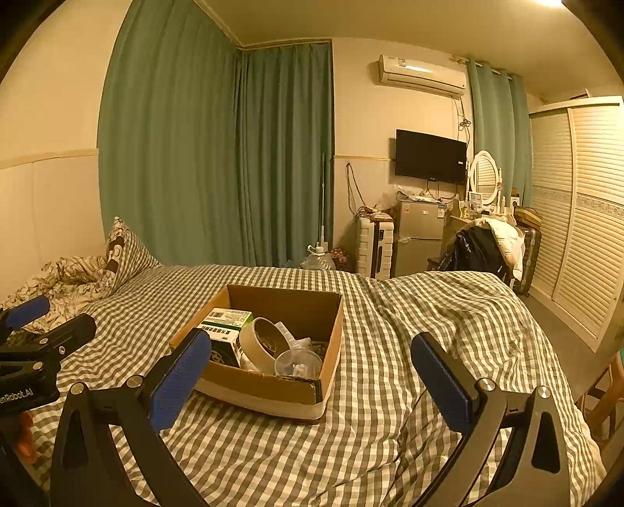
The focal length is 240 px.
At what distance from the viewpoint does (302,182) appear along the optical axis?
220.3 cm

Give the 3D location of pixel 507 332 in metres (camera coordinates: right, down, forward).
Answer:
(0.368, 0.132, 0.325)

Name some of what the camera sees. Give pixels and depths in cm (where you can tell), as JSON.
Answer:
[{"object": "small clear cup", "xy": [297, 361]}, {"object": "pillow", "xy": [124, 249], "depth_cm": 59.7}]

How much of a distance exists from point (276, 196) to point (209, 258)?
36.01 inches

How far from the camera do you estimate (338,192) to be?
2161 mm

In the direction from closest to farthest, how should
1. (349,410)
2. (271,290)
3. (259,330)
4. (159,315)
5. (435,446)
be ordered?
(435,446) < (349,410) < (259,330) < (271,290) < (159,315)

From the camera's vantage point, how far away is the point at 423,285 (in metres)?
0.609

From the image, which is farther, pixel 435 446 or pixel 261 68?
pixel 261 68

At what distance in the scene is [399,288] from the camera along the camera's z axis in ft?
1.950

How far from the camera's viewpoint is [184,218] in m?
1.370

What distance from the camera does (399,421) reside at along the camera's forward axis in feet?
0.886

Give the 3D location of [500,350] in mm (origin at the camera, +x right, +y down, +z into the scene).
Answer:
(328, 155, 299)

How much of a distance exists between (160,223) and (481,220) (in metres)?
1.783

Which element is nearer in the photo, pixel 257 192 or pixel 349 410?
pixel 349 410

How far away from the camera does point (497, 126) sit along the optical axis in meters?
1.600

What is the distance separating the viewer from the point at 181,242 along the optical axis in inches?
53.22

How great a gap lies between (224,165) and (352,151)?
1.157 meters

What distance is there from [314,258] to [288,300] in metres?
1.320
